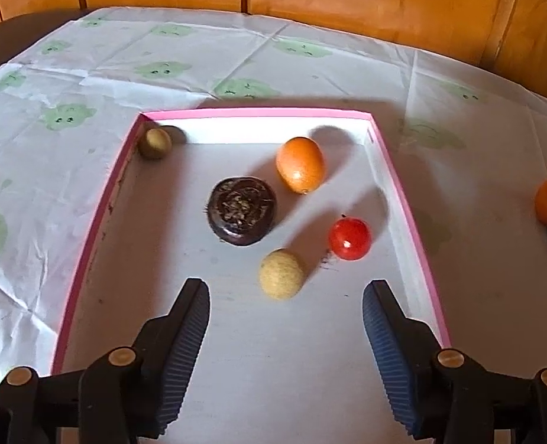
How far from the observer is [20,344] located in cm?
17.0

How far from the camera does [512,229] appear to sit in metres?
0.24

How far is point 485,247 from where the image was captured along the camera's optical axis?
9.06 inches

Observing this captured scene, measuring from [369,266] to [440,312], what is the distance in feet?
0.19

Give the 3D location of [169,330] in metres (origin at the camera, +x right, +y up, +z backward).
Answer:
(-0.027, -0.029, -0.090)

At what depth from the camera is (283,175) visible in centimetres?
23.7

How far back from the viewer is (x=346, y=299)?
0.663 feet

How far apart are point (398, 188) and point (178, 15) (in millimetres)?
450

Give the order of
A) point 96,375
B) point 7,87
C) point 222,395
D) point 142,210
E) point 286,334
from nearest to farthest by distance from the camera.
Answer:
point 96,375, point 222,395, point 286,334, point 142,210, point 7,87

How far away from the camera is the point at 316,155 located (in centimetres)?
23.7

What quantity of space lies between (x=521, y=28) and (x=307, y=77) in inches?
12.91

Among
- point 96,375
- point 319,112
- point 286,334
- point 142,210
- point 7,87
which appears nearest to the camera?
point 96,375

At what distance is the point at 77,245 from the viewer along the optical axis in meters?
0.22

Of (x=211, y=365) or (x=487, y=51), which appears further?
(x=487, y=51)

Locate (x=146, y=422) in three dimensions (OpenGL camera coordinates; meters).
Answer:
(-0.027, -0.044, -0.066)

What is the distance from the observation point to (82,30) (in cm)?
46.2

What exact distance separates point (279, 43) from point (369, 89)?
0.14 m

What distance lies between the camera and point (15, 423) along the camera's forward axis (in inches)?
2.08

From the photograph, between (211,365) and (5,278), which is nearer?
(211,365)

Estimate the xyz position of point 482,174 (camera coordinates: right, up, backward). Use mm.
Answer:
(182, 39, -278)

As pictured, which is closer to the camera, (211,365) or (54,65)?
(211,365)

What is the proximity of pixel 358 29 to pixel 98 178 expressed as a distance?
16.22 inches

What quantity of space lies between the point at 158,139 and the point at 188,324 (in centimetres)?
19.3
